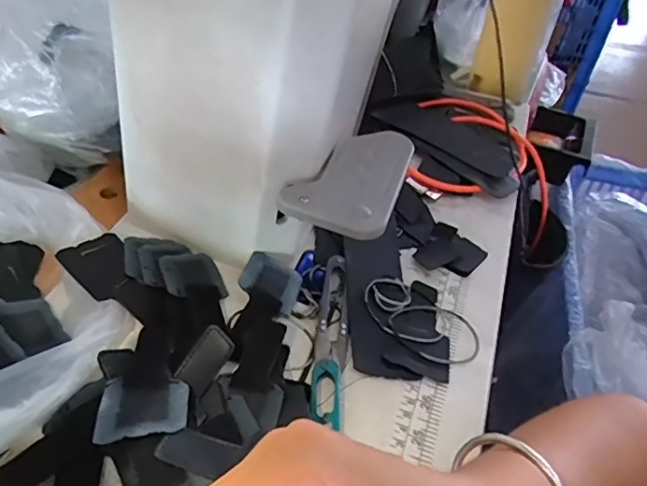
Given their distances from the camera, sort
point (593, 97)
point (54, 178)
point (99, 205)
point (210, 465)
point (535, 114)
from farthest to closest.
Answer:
point (593, 97) > point (535, 114) > point (54, 178) > point (99, 205) > point (210, 465)

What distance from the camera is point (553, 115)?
0.768 m

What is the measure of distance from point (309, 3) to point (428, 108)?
323 millimetres

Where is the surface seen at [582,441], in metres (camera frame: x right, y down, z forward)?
(0.130, 0.100, 0.265)

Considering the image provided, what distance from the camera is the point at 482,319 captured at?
38.8cm

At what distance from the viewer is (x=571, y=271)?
667 mm

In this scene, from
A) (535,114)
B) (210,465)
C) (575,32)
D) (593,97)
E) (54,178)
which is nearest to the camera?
(210,465)

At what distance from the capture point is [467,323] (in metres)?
0.386

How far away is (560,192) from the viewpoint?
0.759 meters

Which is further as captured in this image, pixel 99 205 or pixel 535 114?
pixel 535 114

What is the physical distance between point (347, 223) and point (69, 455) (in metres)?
0.201

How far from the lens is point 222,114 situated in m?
0.304

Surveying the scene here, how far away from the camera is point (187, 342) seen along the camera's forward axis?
34.2 cm

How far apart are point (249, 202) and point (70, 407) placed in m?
0.160

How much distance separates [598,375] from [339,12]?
0.460m

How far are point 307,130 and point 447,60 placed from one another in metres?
0.480

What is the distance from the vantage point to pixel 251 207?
1.155 feet

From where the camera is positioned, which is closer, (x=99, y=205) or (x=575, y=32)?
(x=99, y=205)

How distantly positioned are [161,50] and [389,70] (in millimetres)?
337

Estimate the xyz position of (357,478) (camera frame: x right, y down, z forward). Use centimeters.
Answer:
(0.9, 6.4, 14.3)

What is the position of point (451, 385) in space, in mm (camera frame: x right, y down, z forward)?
(85, 95, 350)

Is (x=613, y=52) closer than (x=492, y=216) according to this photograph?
No

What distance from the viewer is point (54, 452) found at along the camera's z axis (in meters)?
0.282
